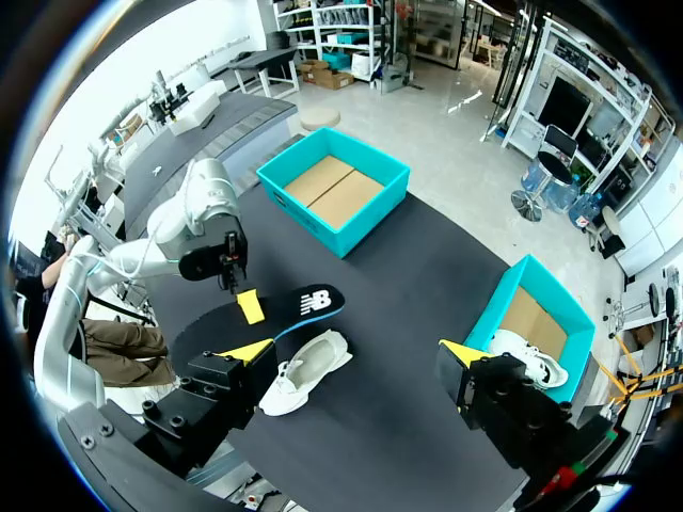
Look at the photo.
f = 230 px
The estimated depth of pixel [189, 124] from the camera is 1.087 metres.
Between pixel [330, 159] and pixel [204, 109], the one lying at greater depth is pixel [204, 109].
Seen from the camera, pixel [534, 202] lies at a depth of 1.586 metres.
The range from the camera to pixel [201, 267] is 0.269 metres.
